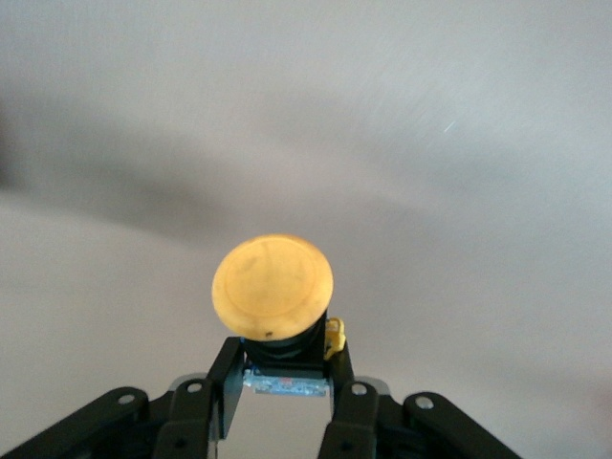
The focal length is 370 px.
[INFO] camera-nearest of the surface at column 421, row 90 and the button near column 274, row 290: button near column 274, row 290
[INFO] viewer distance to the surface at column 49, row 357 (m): 0.304
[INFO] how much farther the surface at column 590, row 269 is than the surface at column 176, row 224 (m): 0.078
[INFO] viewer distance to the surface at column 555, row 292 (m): 0.353
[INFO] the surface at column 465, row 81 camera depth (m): 0.252
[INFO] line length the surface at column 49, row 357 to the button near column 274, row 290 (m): 0.292
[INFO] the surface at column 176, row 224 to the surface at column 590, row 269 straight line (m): 0.372
